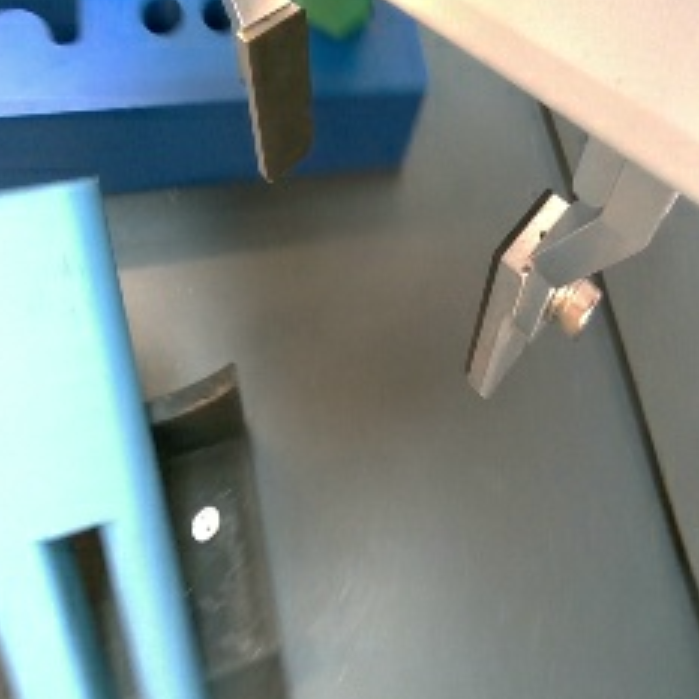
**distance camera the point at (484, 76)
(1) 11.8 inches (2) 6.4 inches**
1

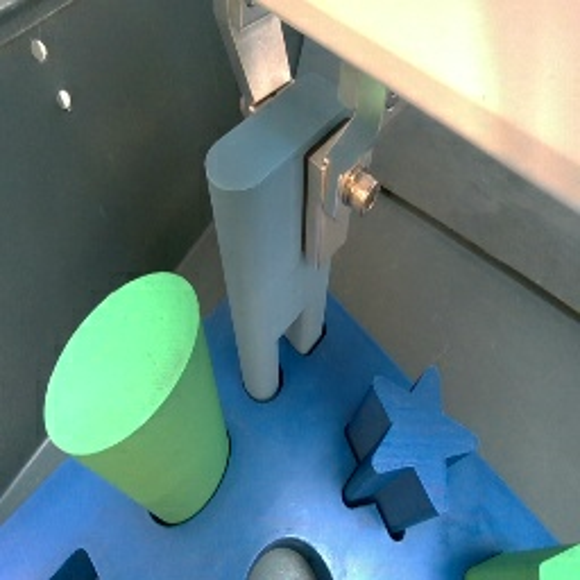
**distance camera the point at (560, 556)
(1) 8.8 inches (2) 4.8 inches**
2

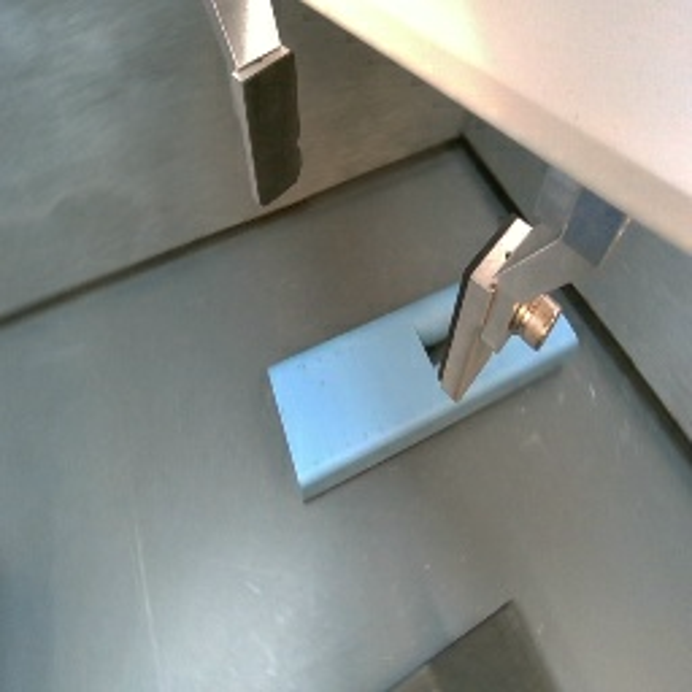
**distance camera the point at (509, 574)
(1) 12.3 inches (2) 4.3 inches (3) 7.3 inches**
3

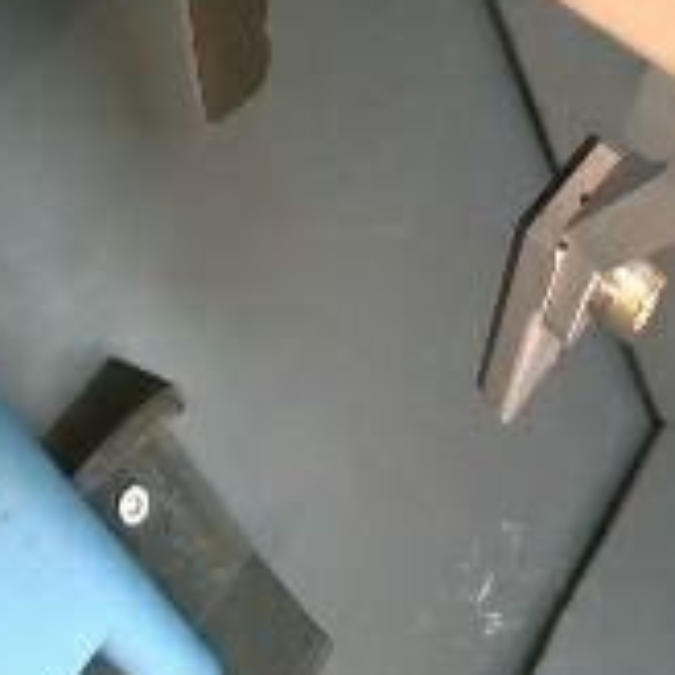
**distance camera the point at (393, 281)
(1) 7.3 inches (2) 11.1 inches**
2

